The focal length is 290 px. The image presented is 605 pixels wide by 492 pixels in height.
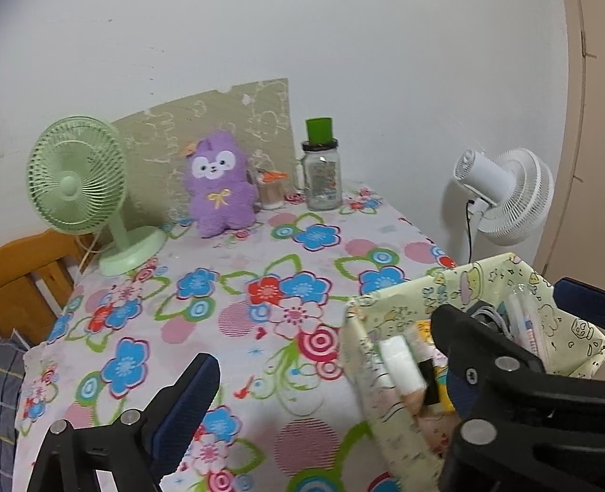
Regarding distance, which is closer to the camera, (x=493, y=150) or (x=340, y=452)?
(x=340, y=452)

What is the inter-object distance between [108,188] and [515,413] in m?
0.542

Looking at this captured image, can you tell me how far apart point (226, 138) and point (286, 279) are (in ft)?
1.179

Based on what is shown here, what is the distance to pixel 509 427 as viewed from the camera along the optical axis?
41 mm

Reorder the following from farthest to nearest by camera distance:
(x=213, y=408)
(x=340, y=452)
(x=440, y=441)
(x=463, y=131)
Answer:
(x=463, y=131) > (x=213, y=408) > (x=340, y=452) > (x=440, y=441)

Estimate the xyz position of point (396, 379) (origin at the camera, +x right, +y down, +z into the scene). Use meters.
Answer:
(0.064, 0.091, 0.178)

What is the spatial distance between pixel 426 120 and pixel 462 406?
78.1 cm

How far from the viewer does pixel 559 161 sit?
816mm

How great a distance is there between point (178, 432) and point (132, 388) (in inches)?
11.15

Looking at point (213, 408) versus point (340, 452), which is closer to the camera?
point (340, 452)

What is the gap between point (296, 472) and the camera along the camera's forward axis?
0.189m

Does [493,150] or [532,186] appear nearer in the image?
[532,186]

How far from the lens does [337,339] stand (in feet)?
1.023

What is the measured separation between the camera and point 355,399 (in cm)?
24.5

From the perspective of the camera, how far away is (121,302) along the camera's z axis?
1.396 feet

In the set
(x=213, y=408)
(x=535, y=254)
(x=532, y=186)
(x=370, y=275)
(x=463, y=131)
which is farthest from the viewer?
(x=535, y=254)

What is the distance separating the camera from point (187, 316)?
0.376m

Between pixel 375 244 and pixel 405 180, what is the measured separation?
38.6 cm

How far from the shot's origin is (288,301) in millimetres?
377

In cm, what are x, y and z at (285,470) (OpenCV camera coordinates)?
(-1.9, 18.6, 19.2)

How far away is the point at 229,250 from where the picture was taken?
0.512 m

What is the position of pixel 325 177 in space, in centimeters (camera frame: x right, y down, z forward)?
(4.3, -13.5, 56.4)

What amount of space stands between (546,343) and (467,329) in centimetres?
21.9
